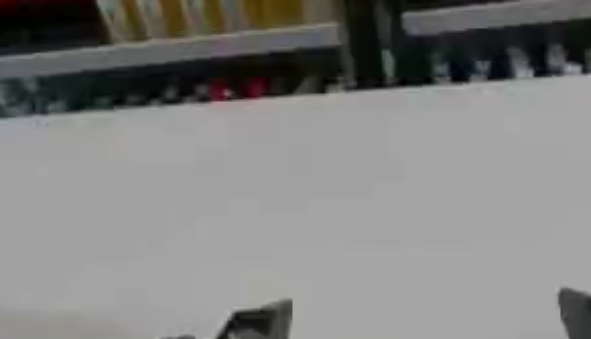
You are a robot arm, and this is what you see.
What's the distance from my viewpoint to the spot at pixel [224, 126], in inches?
It's 25.5 in away.
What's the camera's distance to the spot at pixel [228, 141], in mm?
About 616 mm from the camera.
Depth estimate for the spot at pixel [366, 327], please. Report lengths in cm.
Approximately 35.7 cm.
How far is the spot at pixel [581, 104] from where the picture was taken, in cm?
54.4 cm or so.
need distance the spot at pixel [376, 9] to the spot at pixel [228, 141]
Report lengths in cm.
I get 52.0 cm.
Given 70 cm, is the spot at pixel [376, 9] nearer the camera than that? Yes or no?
no
